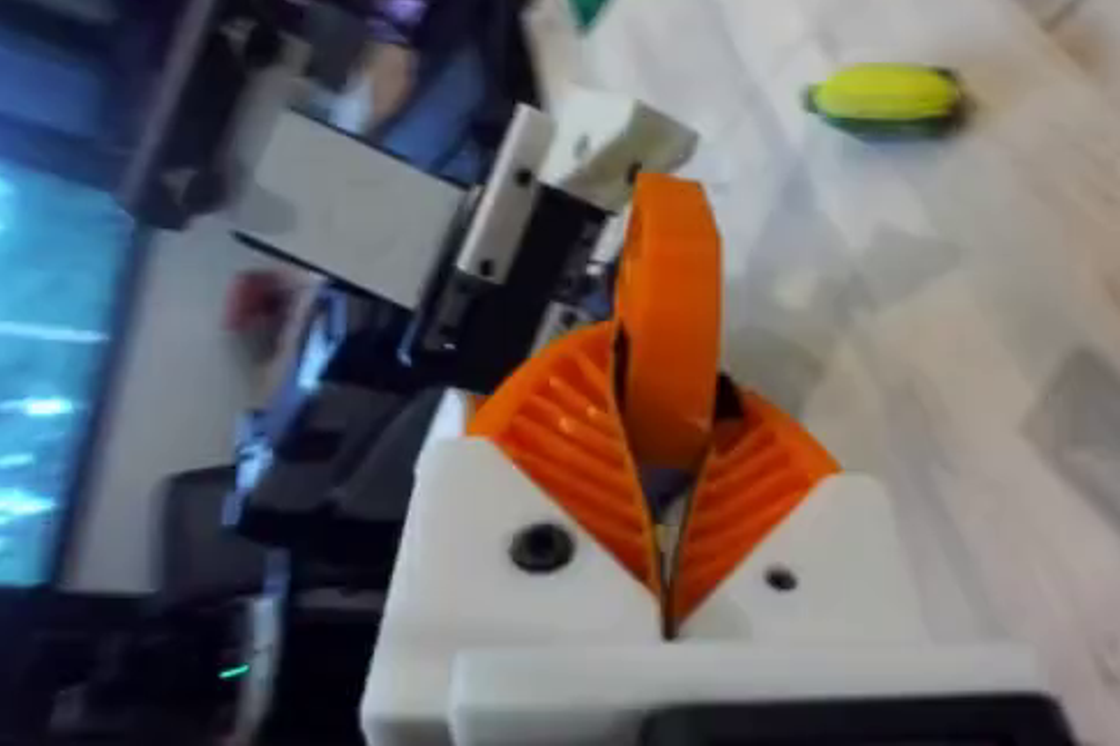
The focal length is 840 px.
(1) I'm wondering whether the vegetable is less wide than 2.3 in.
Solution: Yes
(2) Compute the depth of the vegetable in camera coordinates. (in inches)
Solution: 16.0 in
